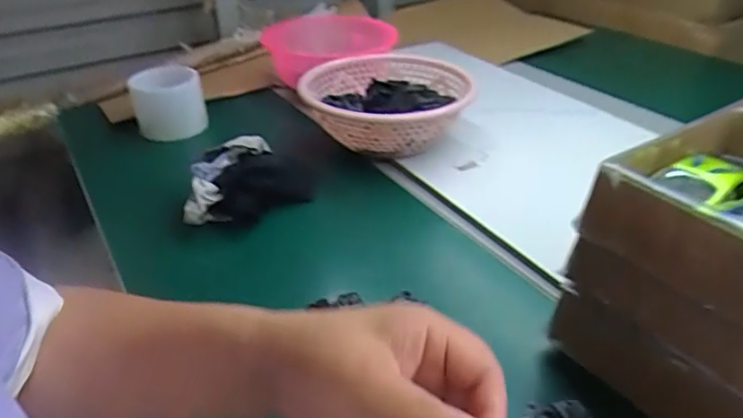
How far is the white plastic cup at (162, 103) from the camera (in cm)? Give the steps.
Endpoints: (159, 65), (176, 141)
Actual size ≈ 10.1 cm
Size in pixels = √((176 - 159)² + (141 - 65)²) = 78 px
Focal length ≈ 560 px
Distance = focal length · actual size / size in pixels = 560 · 10.1 / 78 = 72.5 cm
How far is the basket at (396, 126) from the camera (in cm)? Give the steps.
Endpoints: (298, 79), (474, 98)
Actual size ≈ 22.2 cm
Size in pixels = √((474 - 298)² + (98 - 79)²) = 177 px
Distance = focal length · actual size / size in pixels = 560 · 22.2 / 177 = 70.2 cm
